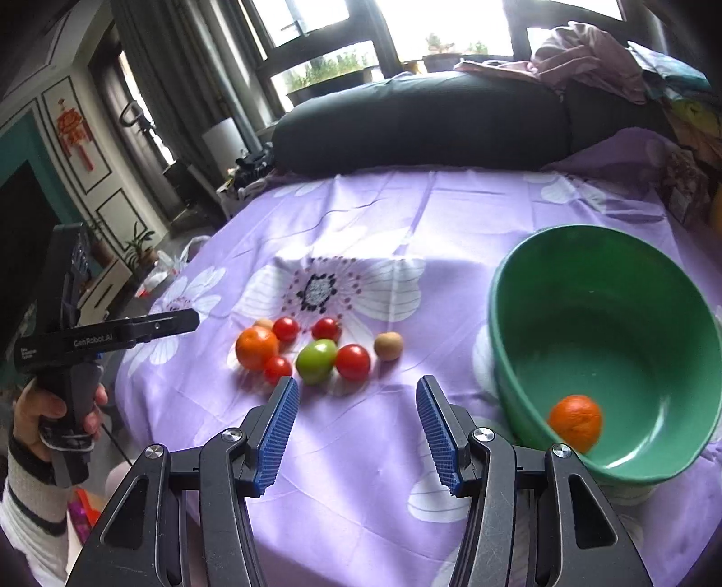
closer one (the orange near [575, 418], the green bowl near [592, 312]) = orange
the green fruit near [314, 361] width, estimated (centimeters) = 3.2
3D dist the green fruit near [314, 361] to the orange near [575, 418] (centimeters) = 20.3
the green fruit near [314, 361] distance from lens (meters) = 0.232
